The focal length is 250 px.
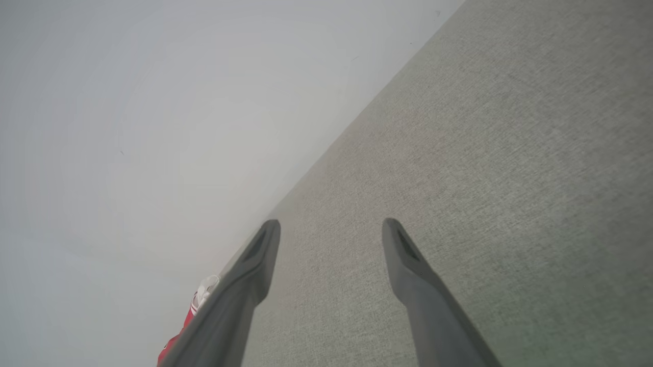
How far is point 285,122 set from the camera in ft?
1.934

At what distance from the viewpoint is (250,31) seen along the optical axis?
1.563 feet

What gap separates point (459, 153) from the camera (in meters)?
0.192

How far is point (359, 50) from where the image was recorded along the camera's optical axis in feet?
1.649

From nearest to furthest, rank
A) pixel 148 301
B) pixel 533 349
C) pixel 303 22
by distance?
pixel 533 349 < pixel 303 22 < pixel 148 301

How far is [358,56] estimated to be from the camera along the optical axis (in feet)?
1.671

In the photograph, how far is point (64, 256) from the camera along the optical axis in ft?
2.791

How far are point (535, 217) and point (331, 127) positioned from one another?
0.497 m

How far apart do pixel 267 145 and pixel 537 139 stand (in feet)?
1.800

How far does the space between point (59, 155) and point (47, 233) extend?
34.5 cm

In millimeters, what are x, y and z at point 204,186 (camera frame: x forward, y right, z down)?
(692, -334, 10)

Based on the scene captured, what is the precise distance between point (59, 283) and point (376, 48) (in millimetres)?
1325

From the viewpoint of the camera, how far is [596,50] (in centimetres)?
14.5

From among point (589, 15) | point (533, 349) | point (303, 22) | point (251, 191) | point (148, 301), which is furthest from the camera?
point (148, 301)

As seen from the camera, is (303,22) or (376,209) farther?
(303,22)

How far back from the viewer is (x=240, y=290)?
0.076 m

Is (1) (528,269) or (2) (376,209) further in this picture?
(2) (376,209)

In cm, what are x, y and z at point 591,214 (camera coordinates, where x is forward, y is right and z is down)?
(11.7, 12.7, 1.5)

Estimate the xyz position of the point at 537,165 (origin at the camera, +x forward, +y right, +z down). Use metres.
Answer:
(0.145, 0.122, -0.010)

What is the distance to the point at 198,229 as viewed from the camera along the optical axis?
792 millimetres

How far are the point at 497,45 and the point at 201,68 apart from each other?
0.514 meters

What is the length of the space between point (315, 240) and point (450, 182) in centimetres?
17.0

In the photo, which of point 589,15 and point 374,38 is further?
point 374,38
